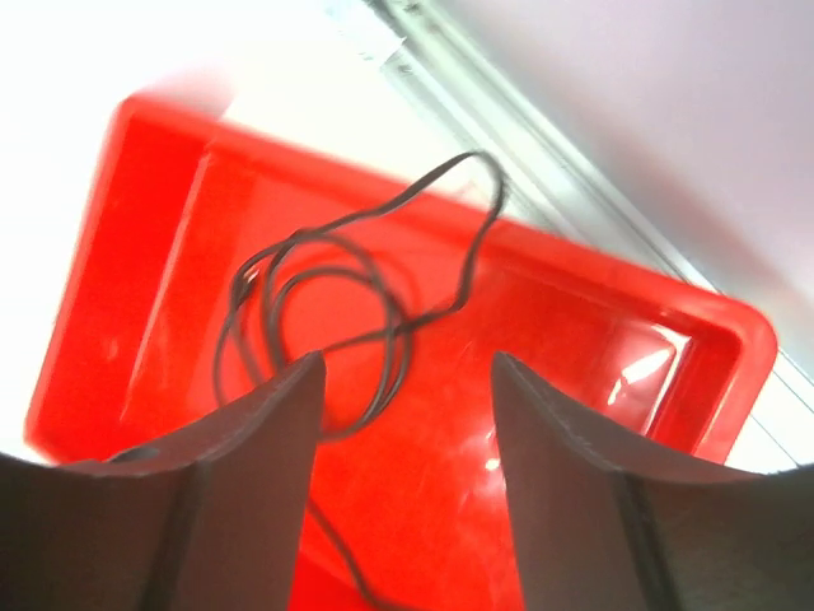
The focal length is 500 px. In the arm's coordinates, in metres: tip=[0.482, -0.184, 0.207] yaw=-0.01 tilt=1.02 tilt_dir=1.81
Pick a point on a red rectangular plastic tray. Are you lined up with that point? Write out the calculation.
Red rectangular plastic tray: pixel (670, 357)
Spot straight below the gripper: (516, 362)
Gap right in the image ≈ 0.088 m
Gap up in the image ≈ 0.003 m
Image right, in the arm's axes = (cos(yaw), sin(yaw)) = (cos(-0.01), sin(-0.01)) = (1.000, -0.010)
Image up, in the arm's axes = (-sin(yaw), cos(yaw)) = (0.010, 1.000)
Move = gap right × image right + gap up × image up = 0.088 × (1.000, -0.010) + 0.003 × (0.010, 1.000) = (0.088, 0.002) m
Target = tip + move = (0.482, -0.184) + (0.088, 0.002) = (0.570, -0.182) m
Length of the move = √(0.088² + 0.002²) = 0.088 m
Lined up (within 0.02 m)? 0.088 ≥ 0.02, so no
